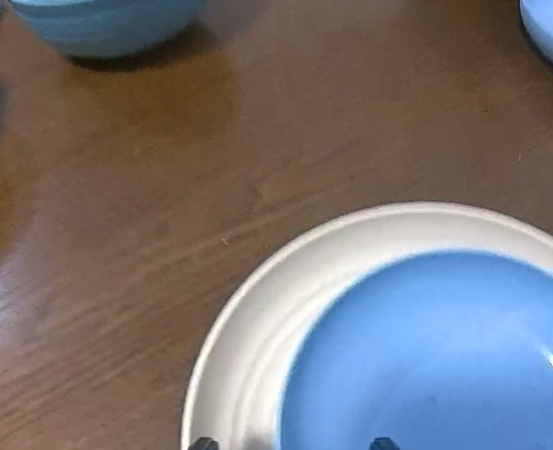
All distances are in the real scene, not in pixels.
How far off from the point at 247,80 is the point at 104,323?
176mm

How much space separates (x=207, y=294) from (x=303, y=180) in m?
0.080

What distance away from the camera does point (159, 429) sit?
20.5 cm

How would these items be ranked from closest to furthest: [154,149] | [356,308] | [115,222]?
[356,308] < [115,222] < [154,149]

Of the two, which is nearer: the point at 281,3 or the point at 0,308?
the point at 0,308

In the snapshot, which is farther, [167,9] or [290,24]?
[290,24]

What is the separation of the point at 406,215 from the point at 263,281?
0.228ft

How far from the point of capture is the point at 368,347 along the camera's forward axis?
202 mm

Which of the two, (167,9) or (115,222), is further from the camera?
(167,9)

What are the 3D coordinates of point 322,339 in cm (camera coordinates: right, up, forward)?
(1.7, -4.1, 19.2)

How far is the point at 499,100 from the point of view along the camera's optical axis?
32.2 cm

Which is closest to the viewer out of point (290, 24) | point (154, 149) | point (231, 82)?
point (154, 149)

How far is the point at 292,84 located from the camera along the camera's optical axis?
12.92 inches

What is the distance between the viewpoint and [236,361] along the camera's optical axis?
0.199m

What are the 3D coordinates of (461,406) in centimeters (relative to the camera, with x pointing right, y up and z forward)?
(7.5, -7.1, 19.8)

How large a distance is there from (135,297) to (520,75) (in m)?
0.289

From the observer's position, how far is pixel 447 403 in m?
0.199

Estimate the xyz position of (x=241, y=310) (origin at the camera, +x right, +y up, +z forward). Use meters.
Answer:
(-0.014, -0.033, 0.206)

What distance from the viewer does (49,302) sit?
242 mm

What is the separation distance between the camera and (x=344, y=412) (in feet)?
0.630

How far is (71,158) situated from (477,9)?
0.322 m

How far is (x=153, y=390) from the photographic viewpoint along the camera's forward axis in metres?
0.216

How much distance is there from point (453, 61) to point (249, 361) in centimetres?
25.5
